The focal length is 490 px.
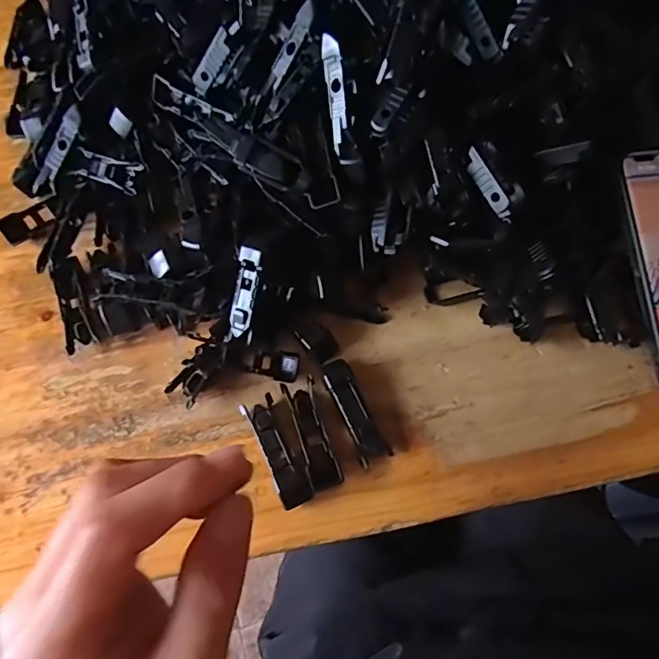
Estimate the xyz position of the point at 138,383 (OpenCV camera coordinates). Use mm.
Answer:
(-121, 34, 314)

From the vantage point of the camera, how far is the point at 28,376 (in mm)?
316

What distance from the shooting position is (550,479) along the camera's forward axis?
289 mm

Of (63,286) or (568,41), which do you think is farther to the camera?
(63,286)

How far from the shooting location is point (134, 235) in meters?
0.34

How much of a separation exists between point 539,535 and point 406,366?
22.1 cm

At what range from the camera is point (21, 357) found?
320 millimetres

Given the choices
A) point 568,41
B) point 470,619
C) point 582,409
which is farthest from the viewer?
point 470,619

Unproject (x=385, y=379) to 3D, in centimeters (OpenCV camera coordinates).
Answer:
(3.6, 3.3, 31.5)

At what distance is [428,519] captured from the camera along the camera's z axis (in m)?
0.28

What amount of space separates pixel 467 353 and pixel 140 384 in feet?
0.69

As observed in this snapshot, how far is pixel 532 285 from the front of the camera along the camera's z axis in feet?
1.02

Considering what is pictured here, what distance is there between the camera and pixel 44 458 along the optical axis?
11.63 inches

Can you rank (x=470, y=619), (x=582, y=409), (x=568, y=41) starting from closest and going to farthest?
(x=568, y=41)
(x=582, y=409)
(x=470, y=619)

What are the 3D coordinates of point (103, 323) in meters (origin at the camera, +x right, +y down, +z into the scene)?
(-0.145, -0.004, 0.318)

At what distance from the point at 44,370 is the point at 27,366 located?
0.01m

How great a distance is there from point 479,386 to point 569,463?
69 millimetres

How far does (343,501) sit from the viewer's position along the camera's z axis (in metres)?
0.28

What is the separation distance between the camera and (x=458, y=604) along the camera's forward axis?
37.8cm

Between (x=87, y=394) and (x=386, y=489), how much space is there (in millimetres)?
195

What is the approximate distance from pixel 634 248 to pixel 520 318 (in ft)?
0.30

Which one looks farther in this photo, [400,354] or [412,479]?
[400,354]
